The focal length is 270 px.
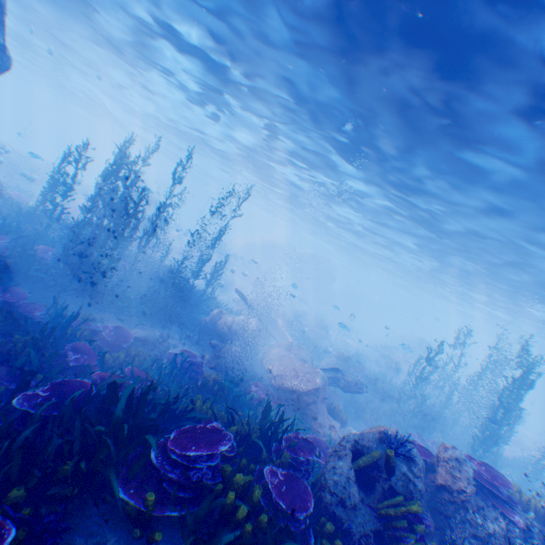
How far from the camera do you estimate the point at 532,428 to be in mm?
36719

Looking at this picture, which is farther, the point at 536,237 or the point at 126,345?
the point at 536,237

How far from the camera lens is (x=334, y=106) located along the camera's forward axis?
12.1 metres

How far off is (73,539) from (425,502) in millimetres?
6676

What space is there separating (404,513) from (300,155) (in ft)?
62.2

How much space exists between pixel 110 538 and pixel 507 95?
12.8m

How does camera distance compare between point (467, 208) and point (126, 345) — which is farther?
point (467, 208)

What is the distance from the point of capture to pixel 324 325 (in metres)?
30.7

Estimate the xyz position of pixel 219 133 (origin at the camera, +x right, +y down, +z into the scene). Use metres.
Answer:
(-4.57, -11.95, 23.39)

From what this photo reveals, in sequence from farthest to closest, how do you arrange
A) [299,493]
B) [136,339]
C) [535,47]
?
[136,339]
[535,47]
[299,493]

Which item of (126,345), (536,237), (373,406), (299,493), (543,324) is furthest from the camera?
(543,324)

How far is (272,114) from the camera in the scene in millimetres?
15594

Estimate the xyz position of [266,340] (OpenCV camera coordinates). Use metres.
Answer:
(-0.45, 4.80, 19.33)

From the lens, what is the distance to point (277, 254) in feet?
139

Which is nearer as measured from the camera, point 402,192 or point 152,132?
point 402,192

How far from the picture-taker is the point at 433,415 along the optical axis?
1906 cm

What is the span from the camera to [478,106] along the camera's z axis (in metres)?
8.48

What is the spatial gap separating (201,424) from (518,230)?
56.4 feet

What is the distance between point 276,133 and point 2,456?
18.6m

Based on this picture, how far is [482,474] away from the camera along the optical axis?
6797mm

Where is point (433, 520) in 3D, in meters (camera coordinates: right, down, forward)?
(3.58, 5.51, 6.05)

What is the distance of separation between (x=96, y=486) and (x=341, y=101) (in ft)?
45.9

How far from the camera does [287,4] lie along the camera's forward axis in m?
8.57
